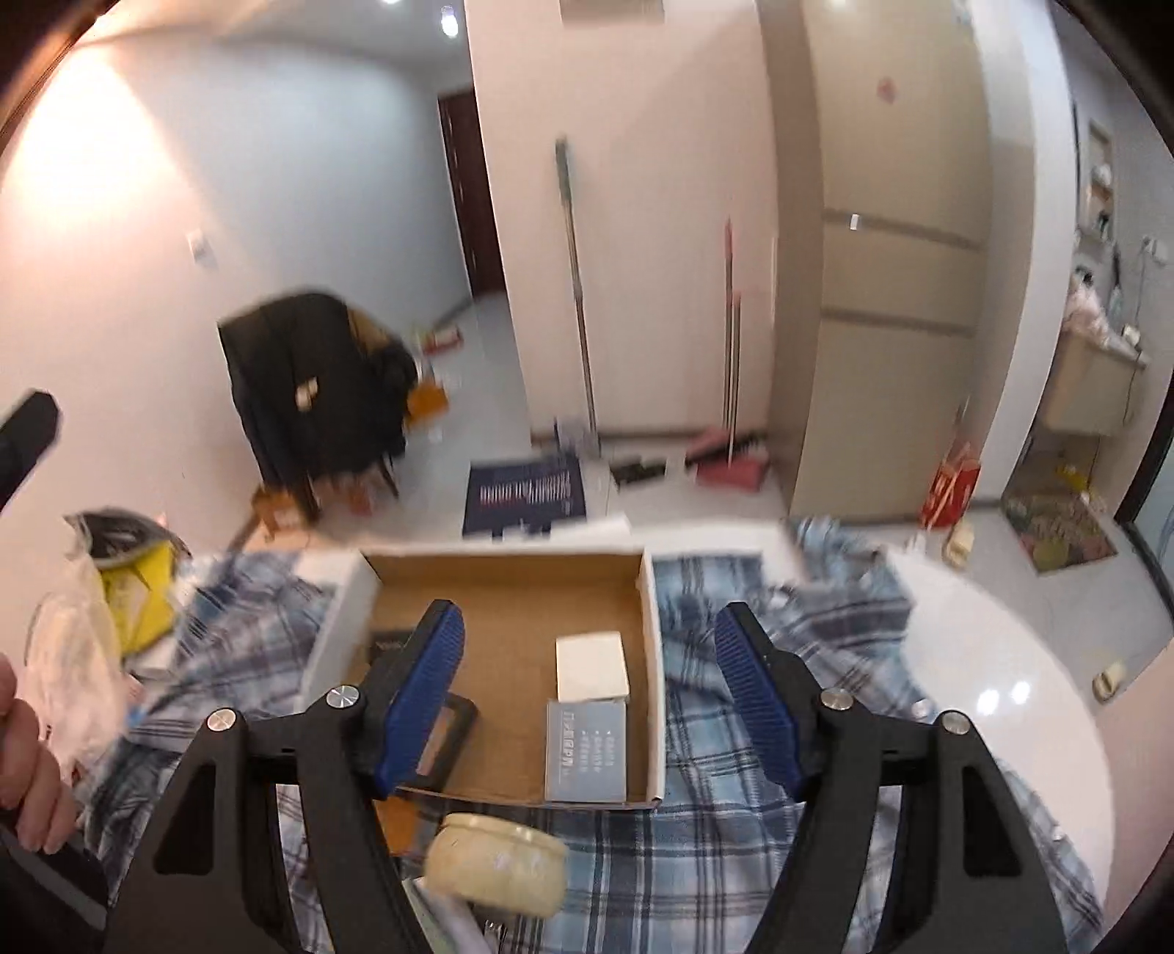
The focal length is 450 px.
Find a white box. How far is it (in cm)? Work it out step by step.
Position in the image: (593, 665)
Edges: (556, 670), (625, 663)
Apparent span = √((625 − 556)² + (670 − 663)²) = 69 px
Real span ≈ 4.5 cm
Depth = focal length × real span ÷ apparent span = 450 × 4.5 ÷ 69 = 29.3 cm
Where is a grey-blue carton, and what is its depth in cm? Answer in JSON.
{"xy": [588, 749], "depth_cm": 22.9}
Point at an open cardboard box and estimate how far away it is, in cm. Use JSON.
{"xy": [650, 632], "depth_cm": 28.4}
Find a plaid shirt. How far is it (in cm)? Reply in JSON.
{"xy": [734, 845], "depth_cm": 18.8}
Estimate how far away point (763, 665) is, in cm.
8.5
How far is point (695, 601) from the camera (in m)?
0.33
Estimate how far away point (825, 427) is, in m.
1.12
